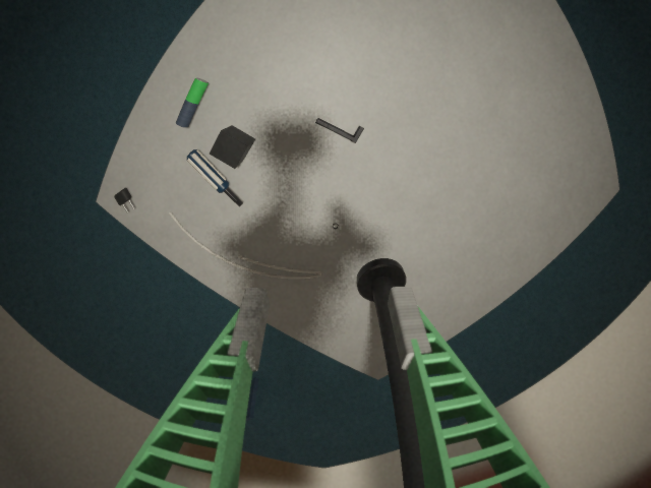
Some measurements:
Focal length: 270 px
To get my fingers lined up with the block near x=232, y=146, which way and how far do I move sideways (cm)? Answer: Looks like 11.6 cm to the left.
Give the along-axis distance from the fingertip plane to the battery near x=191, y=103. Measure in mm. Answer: It's 285 mm.
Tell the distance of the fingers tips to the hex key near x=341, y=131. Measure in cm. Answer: 30.0 cm, roughly.
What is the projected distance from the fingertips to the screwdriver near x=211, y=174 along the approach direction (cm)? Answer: Around 27.9 cm forward.
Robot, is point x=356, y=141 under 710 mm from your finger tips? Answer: yes
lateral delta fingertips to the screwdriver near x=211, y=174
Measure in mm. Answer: About 162 mm to the left.
